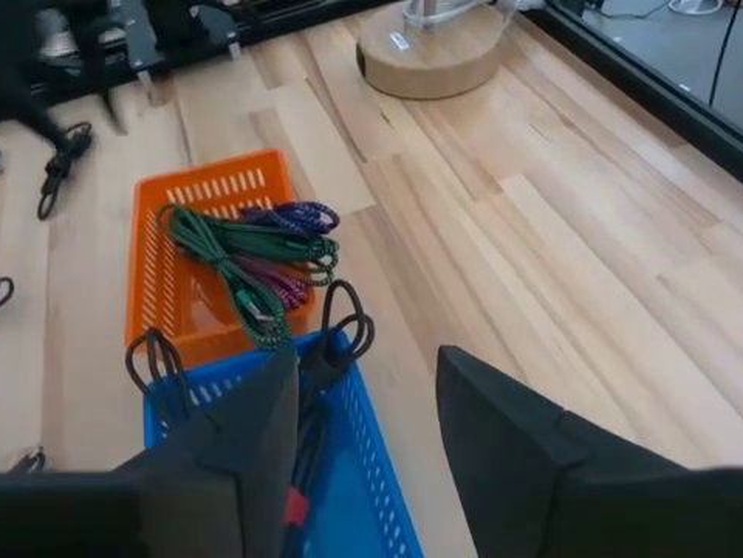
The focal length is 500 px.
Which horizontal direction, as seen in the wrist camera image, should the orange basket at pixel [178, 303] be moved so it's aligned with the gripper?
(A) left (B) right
(B) right

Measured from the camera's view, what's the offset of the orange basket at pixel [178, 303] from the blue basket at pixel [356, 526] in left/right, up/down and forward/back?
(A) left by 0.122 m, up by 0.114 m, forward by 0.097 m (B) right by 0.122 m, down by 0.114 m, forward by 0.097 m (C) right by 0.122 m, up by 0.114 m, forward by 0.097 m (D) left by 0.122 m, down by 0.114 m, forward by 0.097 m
(A) left by 0.122 m, up by 0.114 m, forward by 0.097 m

